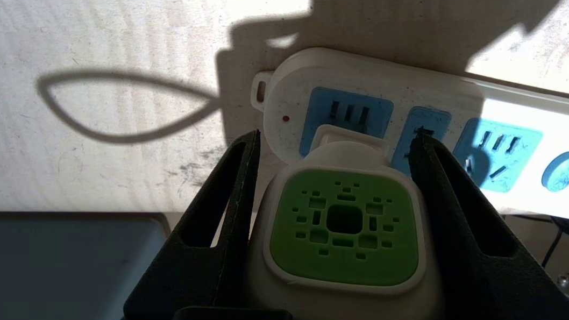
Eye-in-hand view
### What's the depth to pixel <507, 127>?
That's 14.5 cm.

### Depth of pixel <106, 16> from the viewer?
It's roughly 16.5 cm from the lens.

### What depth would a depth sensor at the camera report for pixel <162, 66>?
17.6 cm from the camera.

